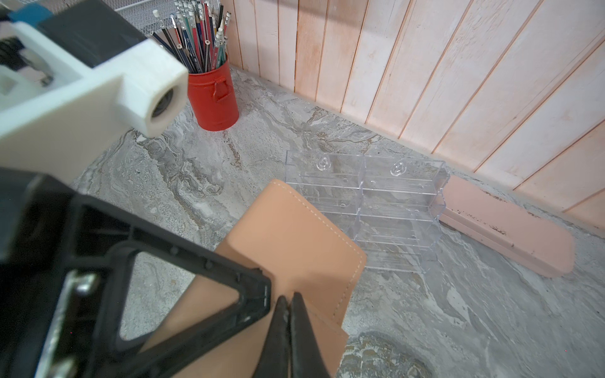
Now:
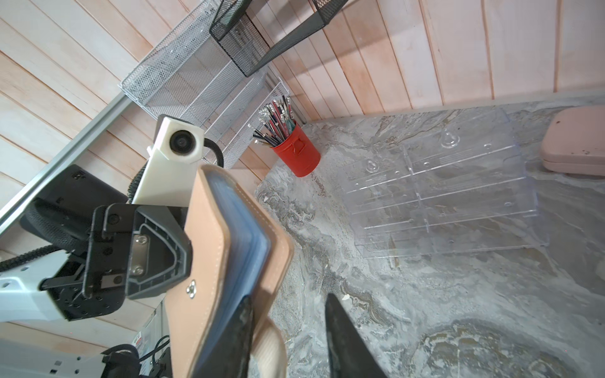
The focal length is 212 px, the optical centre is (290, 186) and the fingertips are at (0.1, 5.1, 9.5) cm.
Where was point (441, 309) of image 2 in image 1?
[351, 322]
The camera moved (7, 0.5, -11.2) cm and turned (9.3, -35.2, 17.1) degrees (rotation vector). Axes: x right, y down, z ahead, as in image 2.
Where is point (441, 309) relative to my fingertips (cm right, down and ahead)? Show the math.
Match in image 1: (351, 322)
Lens distortion: small
With the camera's turn undone = (351, 322) rotated by (-9.3, 35.2, -17.1) degrees = (697, 431)
Parallax in x = 697 − 441 = 256 px
Pixels from centre = 697 − 290 = 407 px
Depth = (focal length × move right − pixels from centre × move ahead) ÷ parallax = (212 × 7 − 407 × (-11.2)) ÷ 256 = (1484 − (-4558.4)) ÷ 256 = 6042.4 ÷ 256 = 23.6 cm
Right of the camera ≈ 17.0 cm
Down from the camera ≈ 12.9 cm
Offset = (right, down, depth) − fingertips = (17.0, 12.9, 23.6) − (0.1, 5.1, 9.5) = (16.9, 7.8, 14.1) cm
Between the fingers? no
